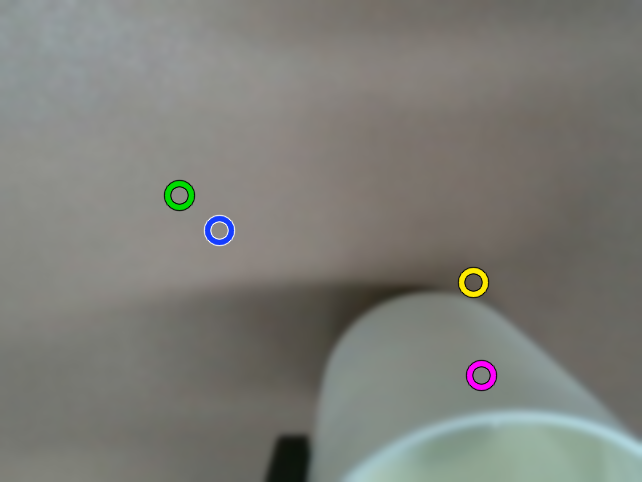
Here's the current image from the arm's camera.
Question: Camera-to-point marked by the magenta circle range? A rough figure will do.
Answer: 133mm.

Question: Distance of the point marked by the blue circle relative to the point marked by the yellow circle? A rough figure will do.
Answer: 69mm.

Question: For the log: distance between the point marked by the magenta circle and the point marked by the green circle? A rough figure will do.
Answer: 92mm.

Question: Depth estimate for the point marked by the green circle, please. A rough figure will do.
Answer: 184mm.

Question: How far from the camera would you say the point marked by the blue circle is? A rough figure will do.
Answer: 187mm.

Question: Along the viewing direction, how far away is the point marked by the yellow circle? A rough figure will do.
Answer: 189mm.

